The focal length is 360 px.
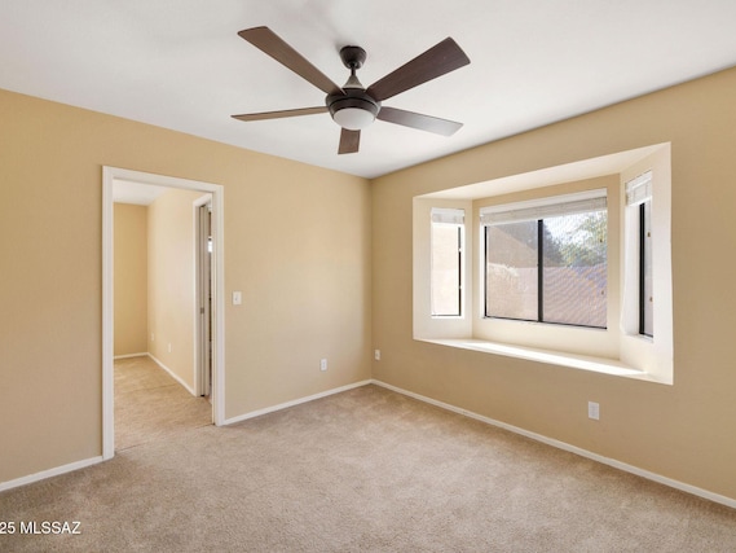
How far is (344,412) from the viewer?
3575 mm

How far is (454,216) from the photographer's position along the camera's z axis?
4126mm

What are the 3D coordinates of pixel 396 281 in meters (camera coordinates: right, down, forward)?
(0.35, 0.06, 4.23)

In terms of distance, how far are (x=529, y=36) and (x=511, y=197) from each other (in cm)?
213

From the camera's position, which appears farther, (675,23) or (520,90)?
(520,90)

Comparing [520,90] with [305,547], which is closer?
[305,547]

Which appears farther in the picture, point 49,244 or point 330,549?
point 49,244

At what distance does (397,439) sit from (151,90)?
3141mm

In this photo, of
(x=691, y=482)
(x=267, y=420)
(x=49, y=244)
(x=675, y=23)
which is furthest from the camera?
(x=267, y=420)

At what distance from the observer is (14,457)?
95.6 inches

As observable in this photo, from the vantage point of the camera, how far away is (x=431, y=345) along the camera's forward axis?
3825 millimetres

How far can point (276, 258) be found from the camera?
3.72 meters

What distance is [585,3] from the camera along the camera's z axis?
157 centimetres

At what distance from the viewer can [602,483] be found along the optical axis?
2275mm

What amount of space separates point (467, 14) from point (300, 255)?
8.98ft

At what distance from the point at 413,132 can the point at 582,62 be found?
1.32 metres

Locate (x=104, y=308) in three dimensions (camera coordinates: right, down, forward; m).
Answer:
(-1.97, 0.24, 2.75)

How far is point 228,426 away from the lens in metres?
3.29

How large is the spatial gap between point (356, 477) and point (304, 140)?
109 inches

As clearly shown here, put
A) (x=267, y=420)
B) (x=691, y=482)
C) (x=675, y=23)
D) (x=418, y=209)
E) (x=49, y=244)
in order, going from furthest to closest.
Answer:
(x=418, y=209) > (x=267, y=420) > (x=49, y=244) > (x=691, y=482) > (x=675, y=23)

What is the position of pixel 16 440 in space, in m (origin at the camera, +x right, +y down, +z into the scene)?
(-2.31, 1.08, 2.44)

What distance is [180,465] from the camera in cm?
264

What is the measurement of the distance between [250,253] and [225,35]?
2.01 meters
